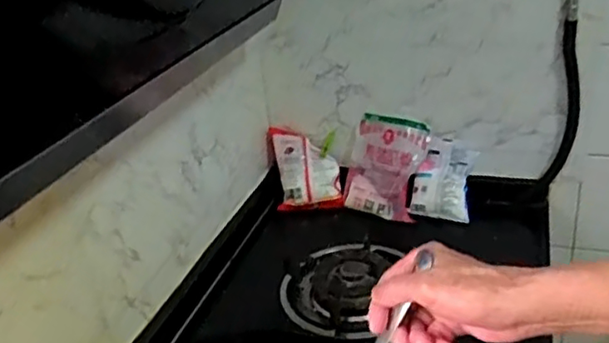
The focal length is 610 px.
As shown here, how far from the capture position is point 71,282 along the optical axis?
76.4cm

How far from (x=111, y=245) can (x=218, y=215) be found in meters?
0.340

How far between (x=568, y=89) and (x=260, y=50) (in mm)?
633

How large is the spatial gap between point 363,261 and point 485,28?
1.725 ft

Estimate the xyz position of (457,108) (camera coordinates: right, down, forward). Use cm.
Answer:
(32.0, -13.2, 128.5)

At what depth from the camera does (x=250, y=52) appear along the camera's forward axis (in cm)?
130.5

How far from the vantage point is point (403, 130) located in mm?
1287

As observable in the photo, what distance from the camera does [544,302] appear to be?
42.4 cm

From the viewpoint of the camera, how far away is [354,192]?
1329 millimetres

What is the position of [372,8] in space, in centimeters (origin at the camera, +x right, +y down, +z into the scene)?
(14.4, -34.4, 129.8)

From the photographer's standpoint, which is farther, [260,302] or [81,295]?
[260,302]

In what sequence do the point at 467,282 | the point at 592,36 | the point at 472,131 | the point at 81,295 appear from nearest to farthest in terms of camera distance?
the point at 467,282 → the point at 81,295 → the point at 592,36 → the point at 472,131

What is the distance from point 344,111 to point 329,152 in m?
0.100

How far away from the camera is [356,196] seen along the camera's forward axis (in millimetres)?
1318

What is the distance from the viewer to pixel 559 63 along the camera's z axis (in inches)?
47.15

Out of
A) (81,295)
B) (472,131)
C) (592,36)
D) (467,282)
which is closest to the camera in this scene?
(467,282)

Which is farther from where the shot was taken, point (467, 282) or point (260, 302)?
point (260, 302)

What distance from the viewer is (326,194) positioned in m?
1.332

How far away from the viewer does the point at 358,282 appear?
100.2 cm

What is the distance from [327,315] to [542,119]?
61.4cm

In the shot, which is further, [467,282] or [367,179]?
[367,179]

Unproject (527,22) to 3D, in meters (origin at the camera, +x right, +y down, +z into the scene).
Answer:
(0.429, -0.286, 1.177)

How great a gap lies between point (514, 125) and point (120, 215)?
2.667 ft
